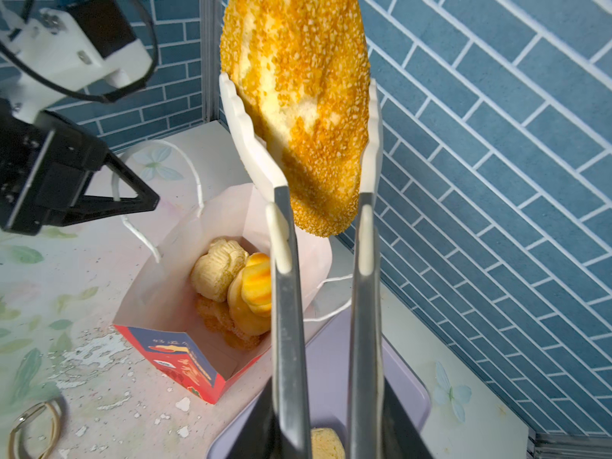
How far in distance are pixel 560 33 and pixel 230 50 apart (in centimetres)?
39.8

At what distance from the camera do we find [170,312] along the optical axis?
1.193 ft

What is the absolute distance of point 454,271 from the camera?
53.2 cm

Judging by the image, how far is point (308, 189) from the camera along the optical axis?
0.489ft

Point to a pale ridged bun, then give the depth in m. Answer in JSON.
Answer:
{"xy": [220, 266], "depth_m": 0.371}

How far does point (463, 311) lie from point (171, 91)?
34.16 inches

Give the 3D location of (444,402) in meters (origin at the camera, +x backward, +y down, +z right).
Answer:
(-0.550, 0.365, 0.314)

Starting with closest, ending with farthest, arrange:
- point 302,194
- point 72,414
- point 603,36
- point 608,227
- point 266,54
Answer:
1. point 266,54
2. point 302,194
3. point 603,36
4. point 608,227
5. point 72,414

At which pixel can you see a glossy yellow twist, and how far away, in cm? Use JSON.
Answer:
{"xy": [256, 282], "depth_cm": 36.7}

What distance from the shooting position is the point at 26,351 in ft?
1.34

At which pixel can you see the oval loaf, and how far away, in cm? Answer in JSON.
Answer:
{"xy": [295, 100], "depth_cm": 12.7}

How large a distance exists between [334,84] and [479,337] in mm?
667

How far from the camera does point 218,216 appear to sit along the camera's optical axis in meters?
0.35

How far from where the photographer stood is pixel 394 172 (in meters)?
0.52

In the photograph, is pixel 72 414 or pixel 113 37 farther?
pixel 72 414

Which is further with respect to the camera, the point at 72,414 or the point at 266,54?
the point at 72,414

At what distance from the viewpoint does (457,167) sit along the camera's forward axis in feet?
1.42

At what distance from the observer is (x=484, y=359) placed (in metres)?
0.59

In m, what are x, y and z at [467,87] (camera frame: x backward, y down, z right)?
(-0.376, -0.197, 0.240)

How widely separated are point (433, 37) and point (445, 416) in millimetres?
677
